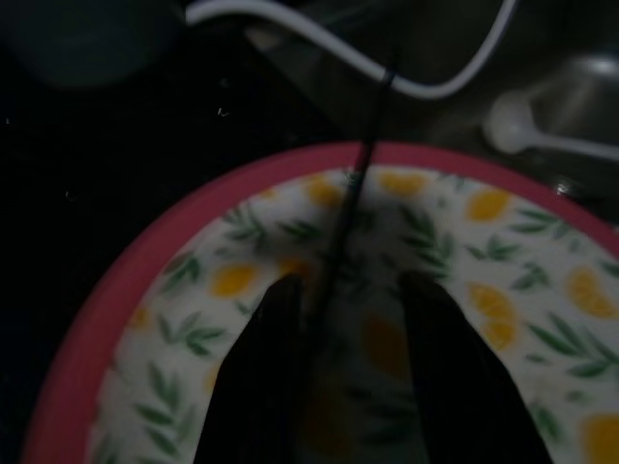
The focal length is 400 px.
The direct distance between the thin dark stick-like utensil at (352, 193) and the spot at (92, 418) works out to 12.4 cm.
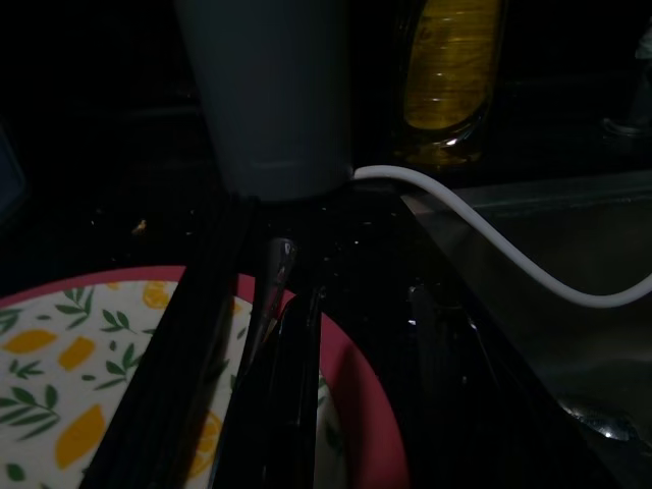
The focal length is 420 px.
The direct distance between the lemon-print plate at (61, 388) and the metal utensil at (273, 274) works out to 9.6 cm.
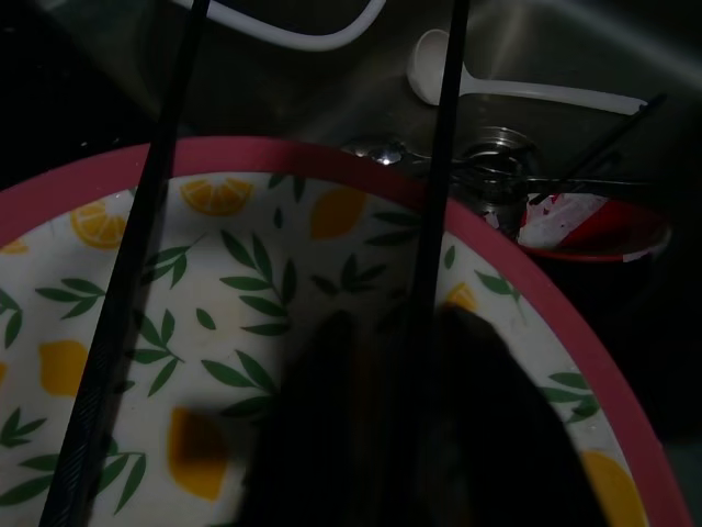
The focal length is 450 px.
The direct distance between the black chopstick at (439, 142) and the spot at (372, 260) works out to 3.6 cm.
